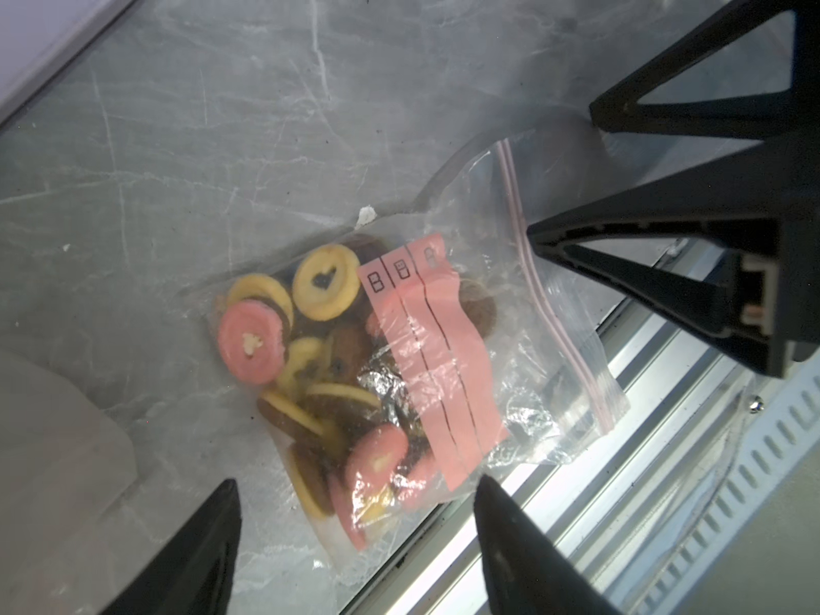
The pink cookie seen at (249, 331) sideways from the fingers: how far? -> Left 4.3 centimeters
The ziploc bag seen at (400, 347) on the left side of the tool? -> Nope
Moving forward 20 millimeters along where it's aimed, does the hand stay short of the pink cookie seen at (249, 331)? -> Yep
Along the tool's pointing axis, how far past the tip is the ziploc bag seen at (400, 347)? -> Roughly 4.3 centimeters
